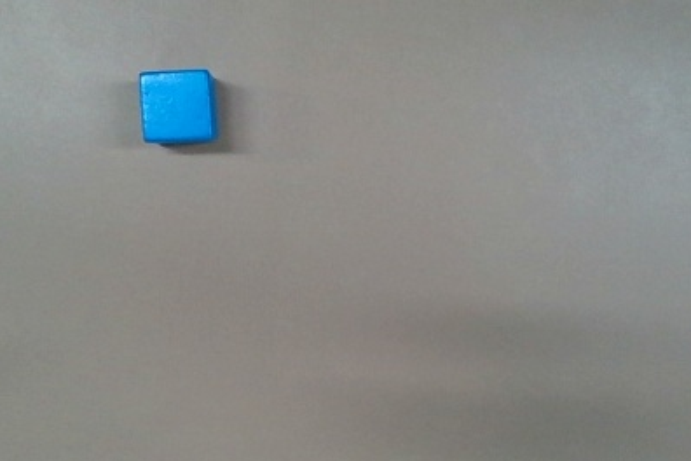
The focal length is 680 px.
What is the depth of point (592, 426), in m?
0.580
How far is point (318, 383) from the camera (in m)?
0.567
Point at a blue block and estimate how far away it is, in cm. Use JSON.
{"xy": [177, 98], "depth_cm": 48.2}
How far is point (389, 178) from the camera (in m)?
0.542
